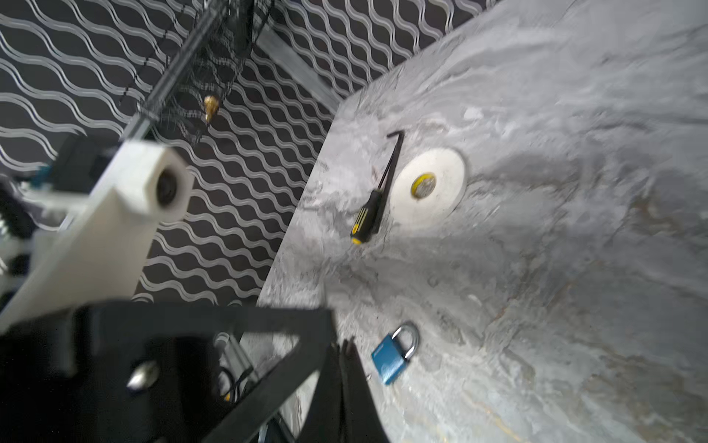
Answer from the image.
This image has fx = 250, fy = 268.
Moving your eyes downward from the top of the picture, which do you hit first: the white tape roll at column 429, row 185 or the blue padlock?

The white tape roll.

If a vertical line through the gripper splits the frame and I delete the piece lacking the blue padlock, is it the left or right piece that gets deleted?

Left.

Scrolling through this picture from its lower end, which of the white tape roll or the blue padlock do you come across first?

The blue padlock.

